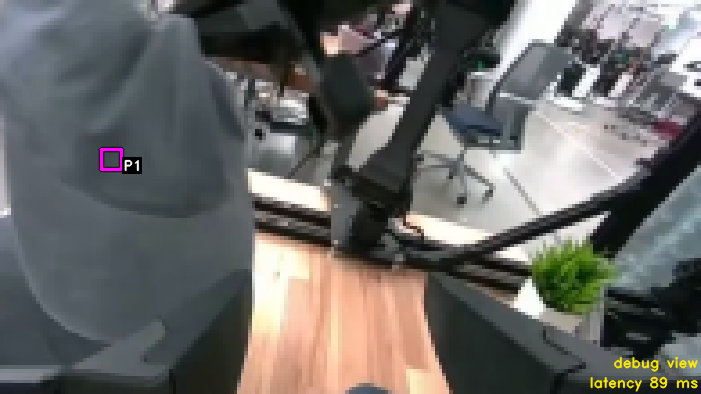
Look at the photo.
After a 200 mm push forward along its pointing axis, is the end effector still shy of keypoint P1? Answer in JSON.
{"value": false}

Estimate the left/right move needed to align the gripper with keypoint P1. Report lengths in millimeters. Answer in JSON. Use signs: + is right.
{"right_mm": -113}

